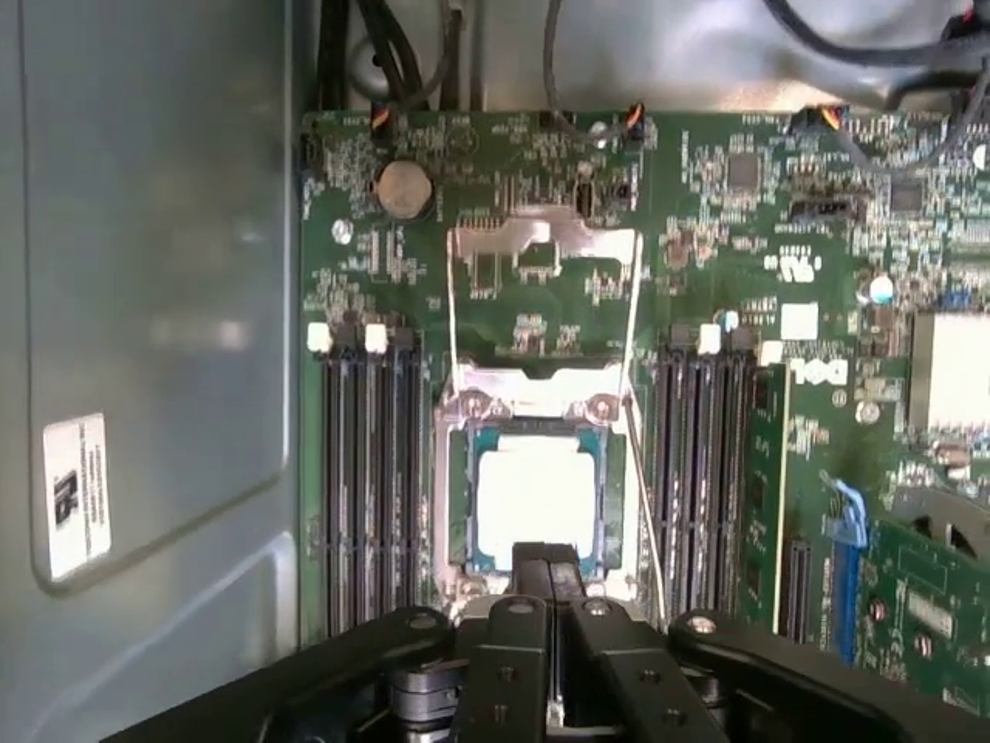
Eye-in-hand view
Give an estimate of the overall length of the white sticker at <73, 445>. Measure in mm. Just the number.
30

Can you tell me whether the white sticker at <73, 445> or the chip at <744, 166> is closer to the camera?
white sticker

